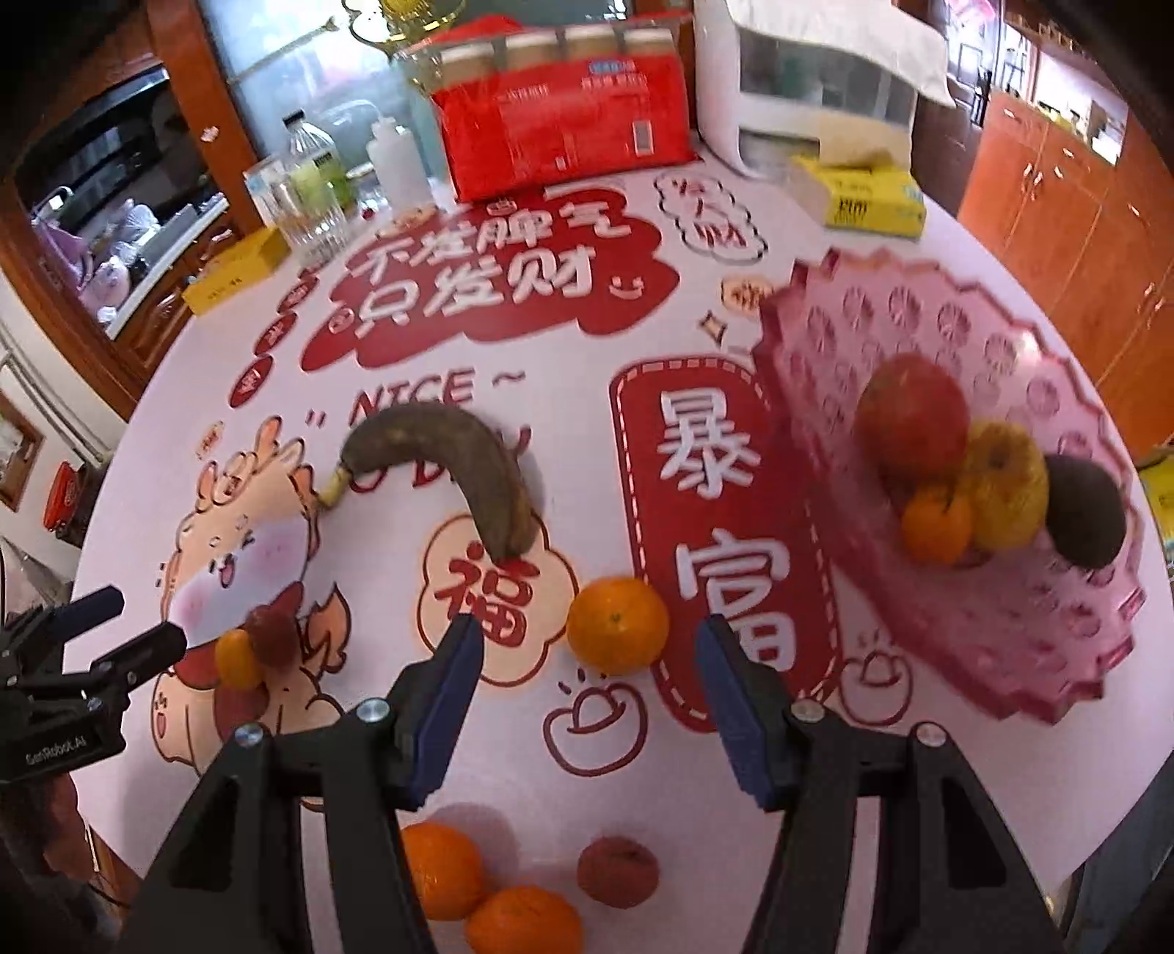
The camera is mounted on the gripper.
The direction from the yellow tissue box at x=250, y=260 to the orange at x=617, y=624 in the image: down or up? down
Locate the orange at x=617, y=624 first; is the yellow tissue box at x=250, y=260 on its left or right side in the image? left
Does the orange at x=617, y=624 come in wider than 5 centimetres? no
To be at the yellow tissue box at x=250, y=260, must the orange at x=617, y=624 go farther from the camera or closer to it? farther
